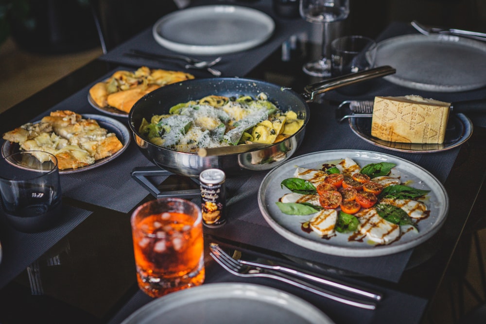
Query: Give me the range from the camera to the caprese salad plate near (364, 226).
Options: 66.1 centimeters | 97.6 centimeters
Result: 97.6 centimeters
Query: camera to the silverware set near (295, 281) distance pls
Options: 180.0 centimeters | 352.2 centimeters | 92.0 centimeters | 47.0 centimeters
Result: 92.0 centimeters
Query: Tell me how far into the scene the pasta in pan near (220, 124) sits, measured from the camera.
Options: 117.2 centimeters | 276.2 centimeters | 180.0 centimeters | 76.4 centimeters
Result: 117.2 centimeters
